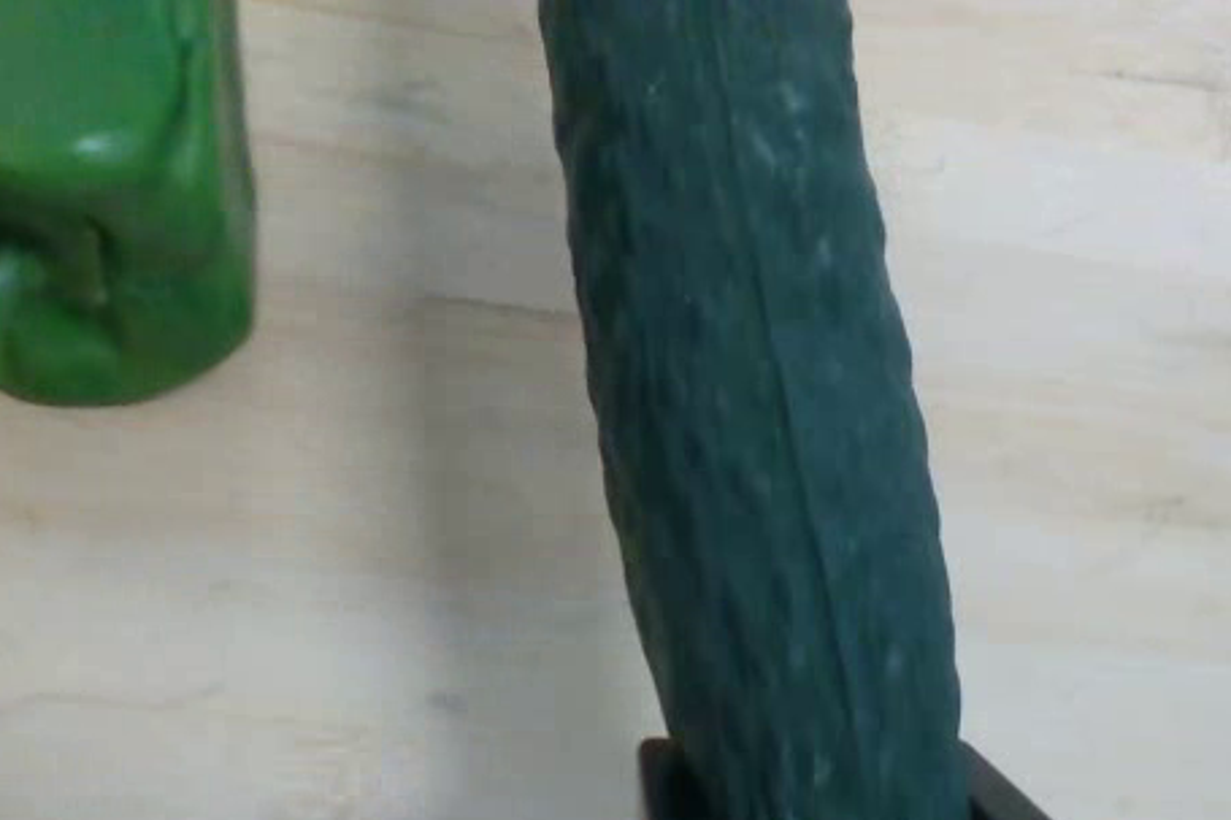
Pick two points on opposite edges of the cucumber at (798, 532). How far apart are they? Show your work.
True size ≈ 3.3 cm
Edges: (624, 561), (937, 510)
Size in pixels = √((937 − 624)² + (561 − 510)²) = 317 px
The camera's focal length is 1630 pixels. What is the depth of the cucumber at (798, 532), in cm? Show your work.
Distance = focal length × true size ÷ size in pixels = 1630 × 3.3 ÷ 317 = 17.0 cm
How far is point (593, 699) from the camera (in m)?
0.252
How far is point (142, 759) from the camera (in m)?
0.233
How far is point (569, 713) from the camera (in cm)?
25.0
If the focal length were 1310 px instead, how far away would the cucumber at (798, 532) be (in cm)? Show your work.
Distance = focal length × true size ÷ size in pixels = 1310 × 3.3 ÷ 317 = 13.6 cm
